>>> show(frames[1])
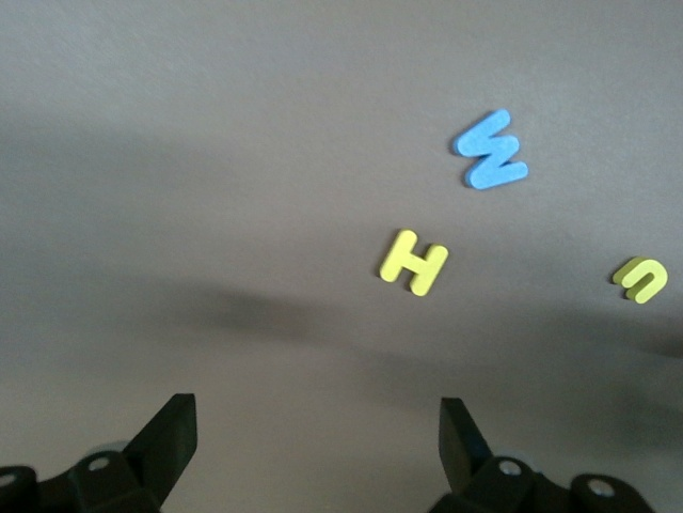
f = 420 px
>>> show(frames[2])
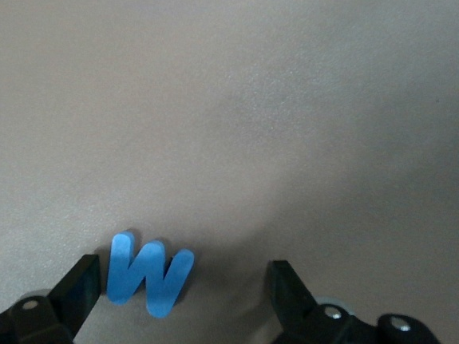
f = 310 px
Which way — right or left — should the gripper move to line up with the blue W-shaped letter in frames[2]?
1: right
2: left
2
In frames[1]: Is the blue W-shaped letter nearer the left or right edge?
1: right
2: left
1
